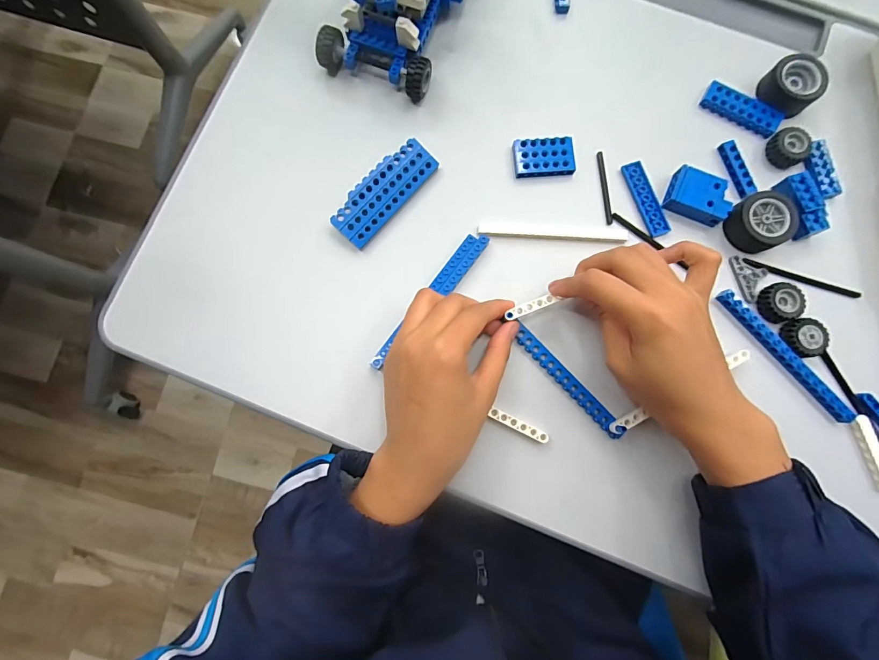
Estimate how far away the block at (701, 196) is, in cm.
32.0
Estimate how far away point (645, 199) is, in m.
0.32
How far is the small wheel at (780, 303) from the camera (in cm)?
31.0
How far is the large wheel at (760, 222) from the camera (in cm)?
31.5
